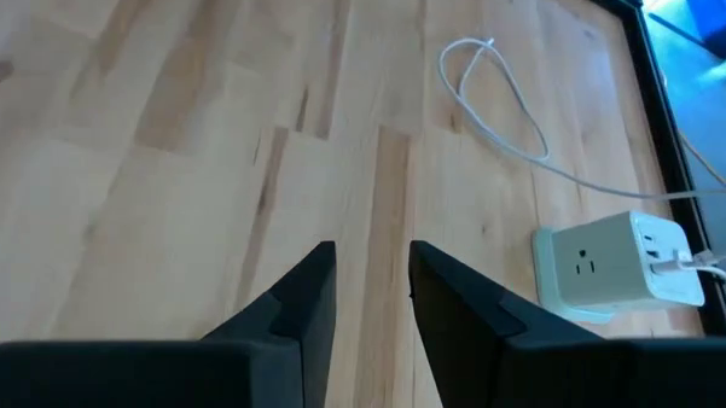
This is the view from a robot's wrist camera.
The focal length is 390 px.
The side-to-side move that centers the gripper on the white adapter @ (598,275) is 18.9 centimeters right.
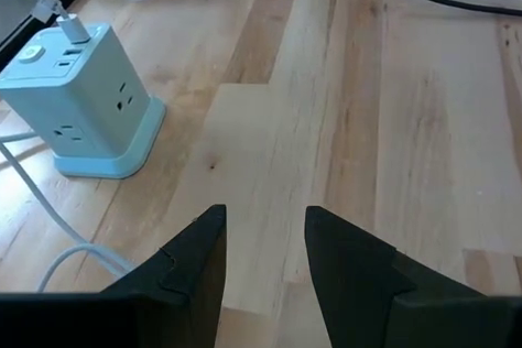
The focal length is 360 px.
The side-to-side move that centers the gripper on the small white adapter @ (69,85) is 11.0 centimeters left.
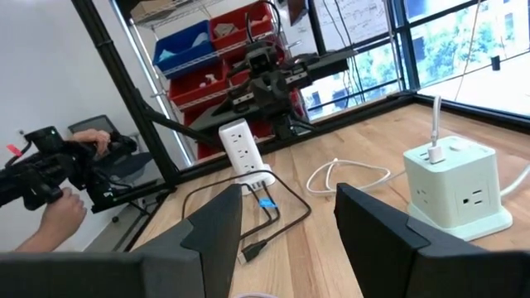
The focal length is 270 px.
The side-to-side move that centers the gripper on the white power cube @ (455,193) is 18.4 centimeters right.
